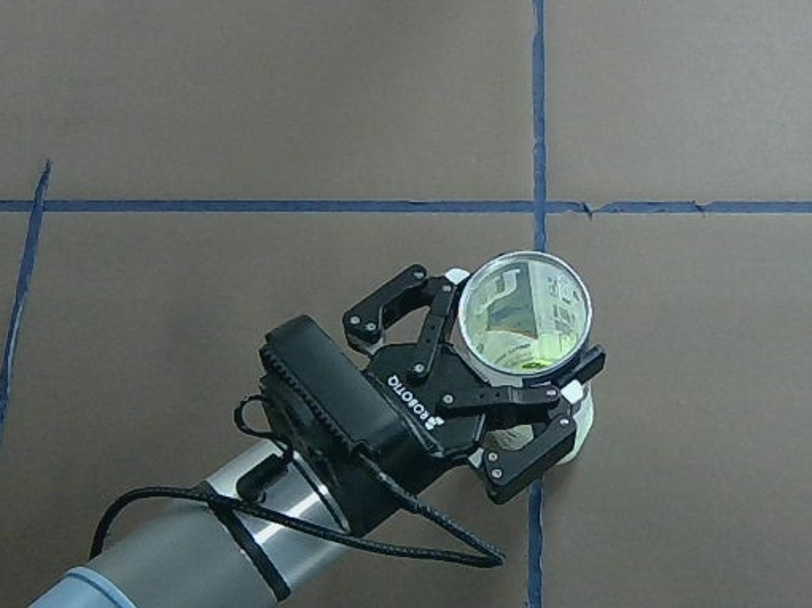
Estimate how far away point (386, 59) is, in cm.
94.5
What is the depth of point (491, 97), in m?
0.935
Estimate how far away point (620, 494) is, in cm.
81.8
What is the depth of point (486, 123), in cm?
92.9
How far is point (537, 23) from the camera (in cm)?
96.2
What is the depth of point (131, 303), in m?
0.864
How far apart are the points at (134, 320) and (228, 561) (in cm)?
37.7
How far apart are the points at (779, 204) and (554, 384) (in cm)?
35.3
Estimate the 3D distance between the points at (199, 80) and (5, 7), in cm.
19.6
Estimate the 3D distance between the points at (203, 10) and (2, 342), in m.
0.332
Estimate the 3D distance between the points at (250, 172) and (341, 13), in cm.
17.3
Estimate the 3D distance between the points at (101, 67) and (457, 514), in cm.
49.1
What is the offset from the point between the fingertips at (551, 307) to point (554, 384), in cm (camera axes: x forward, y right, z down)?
-3.8, 0.2, 4.4
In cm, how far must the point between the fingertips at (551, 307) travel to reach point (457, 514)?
22.1
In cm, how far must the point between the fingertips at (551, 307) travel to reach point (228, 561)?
23.5
